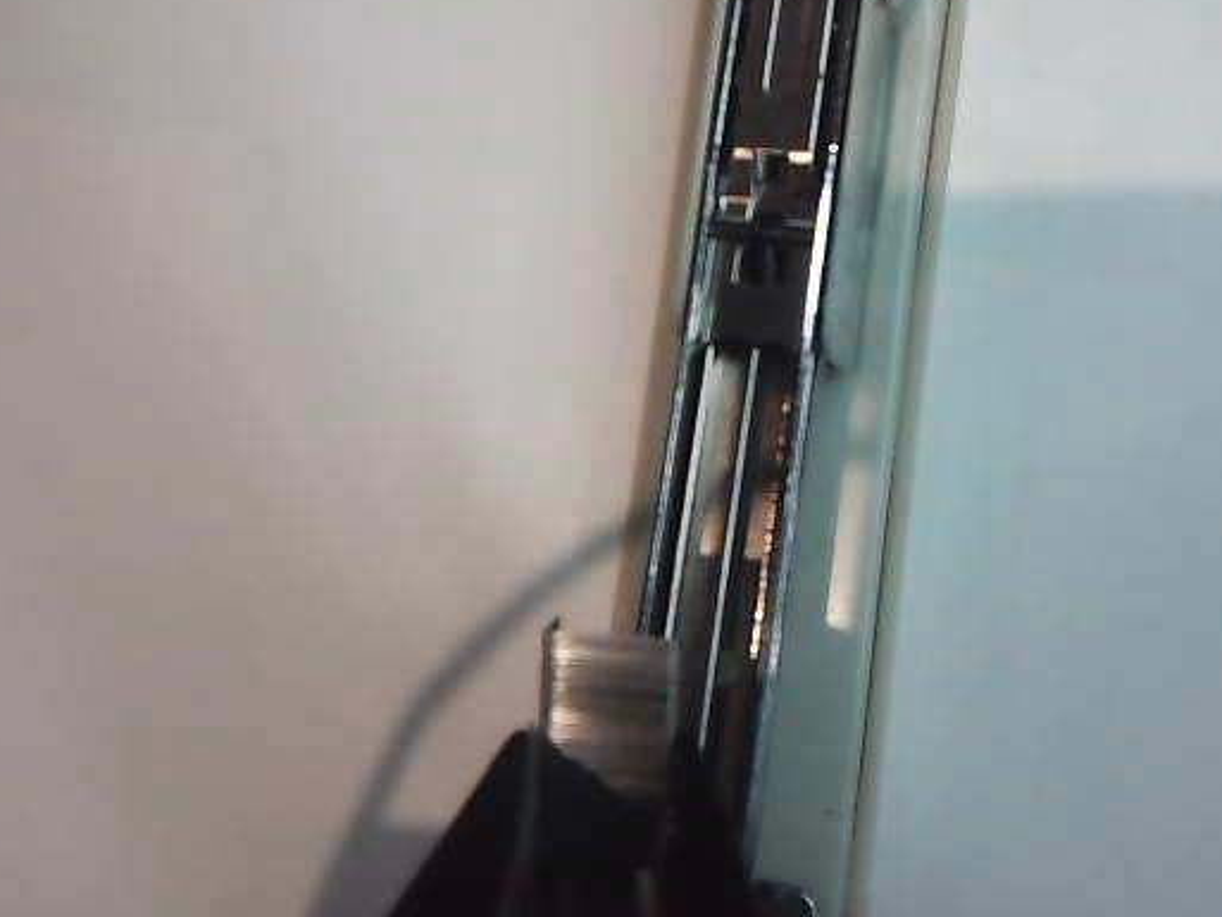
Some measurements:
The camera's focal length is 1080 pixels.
> Please work out how wide the staples is.
1.2 cm
> From where this photo was taken, how far away is the staples?
(A) 4.7 cm
(B) 10.0 cm
(B)
